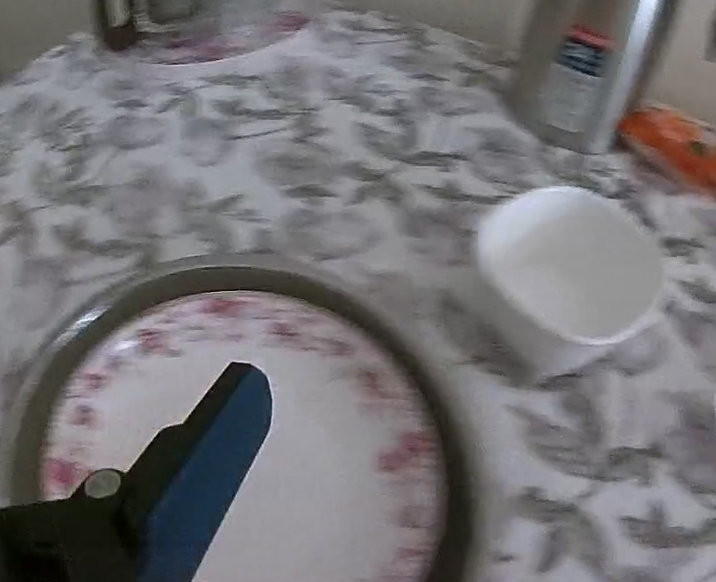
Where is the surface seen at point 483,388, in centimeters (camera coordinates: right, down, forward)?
(7.2, 5.8, 31.1)

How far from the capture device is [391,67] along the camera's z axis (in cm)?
51.6

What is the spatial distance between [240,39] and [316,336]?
376 millimetres

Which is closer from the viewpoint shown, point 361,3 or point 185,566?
point 185,566

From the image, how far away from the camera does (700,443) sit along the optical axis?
281 mm

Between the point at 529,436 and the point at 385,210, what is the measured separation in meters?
0.190

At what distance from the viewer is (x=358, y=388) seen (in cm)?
25.9

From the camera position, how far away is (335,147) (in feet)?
1.431

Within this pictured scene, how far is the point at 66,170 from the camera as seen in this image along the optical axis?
41.2 centimetres

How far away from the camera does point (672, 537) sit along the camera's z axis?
24.9 centimetres

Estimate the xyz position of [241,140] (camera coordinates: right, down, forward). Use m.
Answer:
(-0.101, -0.121, 0.439)

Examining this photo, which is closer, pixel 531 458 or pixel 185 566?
pixel 185 566

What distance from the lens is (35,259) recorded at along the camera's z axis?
14.00 inches

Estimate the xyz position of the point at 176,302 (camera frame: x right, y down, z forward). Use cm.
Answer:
(-9.5, 0.8, 27.1)

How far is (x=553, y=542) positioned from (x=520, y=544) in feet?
0.058

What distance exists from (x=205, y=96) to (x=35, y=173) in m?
0.176

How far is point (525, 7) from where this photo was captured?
0.530m

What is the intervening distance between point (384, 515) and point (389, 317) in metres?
0.094

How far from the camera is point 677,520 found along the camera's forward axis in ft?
0.835

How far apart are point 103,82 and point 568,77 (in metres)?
0.454

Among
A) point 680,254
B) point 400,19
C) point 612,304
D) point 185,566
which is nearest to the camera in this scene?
point 185,566

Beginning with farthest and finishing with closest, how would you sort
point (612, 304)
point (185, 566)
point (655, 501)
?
point (612, 304), point (655, 501), point (185, 566)

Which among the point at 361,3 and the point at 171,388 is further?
the point at 361,3
